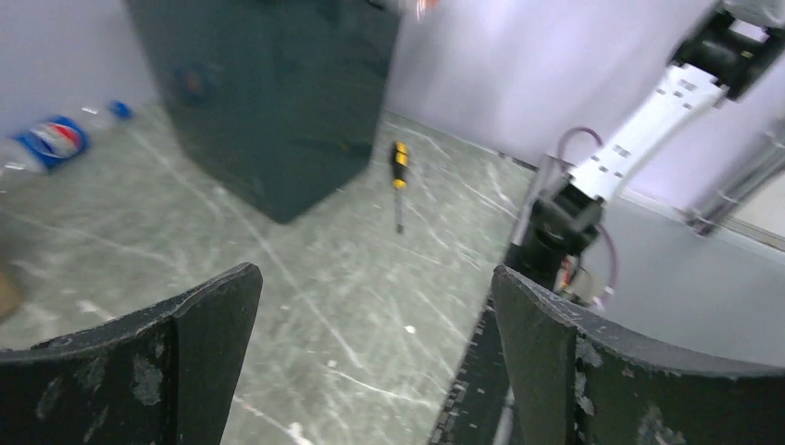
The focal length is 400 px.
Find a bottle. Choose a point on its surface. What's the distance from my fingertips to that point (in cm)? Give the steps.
Where the fingertips would meet: pixel (375, 272), depth ~ 14.9 cm
Bottle: pixel (42, 147), depth ~ 56.8 cm
Forward = object depth - fingertip depth = 56.8 - 14.9 = 41.9 cm
Right of the fingertips ~ -49.7 cm
Down from the fingertips ~ -12.8 cm
Straight-line distance = sqrt(forward**2 + right**2 + down**2) = sqrt(41.9**2 + (-49.7)**2 + (-12.8)**2) = 66.3 cm
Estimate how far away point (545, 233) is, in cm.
51.6
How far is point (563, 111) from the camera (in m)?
0.737
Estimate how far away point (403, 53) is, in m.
0.800
